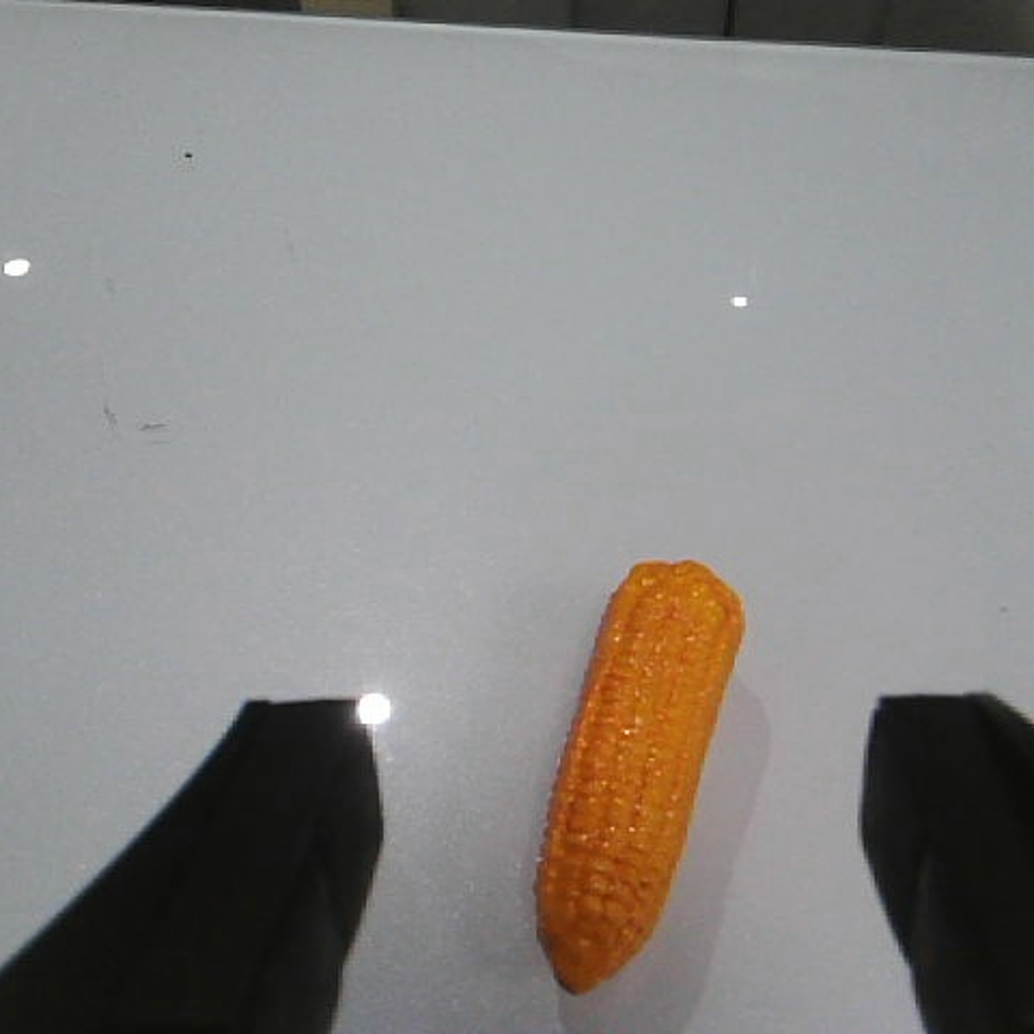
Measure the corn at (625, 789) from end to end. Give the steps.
Real size ≈ 13.2 cm
Edge pixels: (570, 988), (688, 563)
Size in pixels = sqrt((688 - 570)^2 + (988 - 563)^2) = 441 px
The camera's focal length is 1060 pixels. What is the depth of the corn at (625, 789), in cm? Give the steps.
Depth = focal length * real size / size in pixels = 1060 * 13.2 / 441 = 31.7 cm
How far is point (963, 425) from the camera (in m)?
0.461
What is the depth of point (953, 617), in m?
0.393
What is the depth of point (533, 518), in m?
0.421
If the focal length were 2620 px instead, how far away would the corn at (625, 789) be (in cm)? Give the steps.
Depth = focal length * real size / size in pixels = 2620 * 13.2 / 441 = 78.4 cm
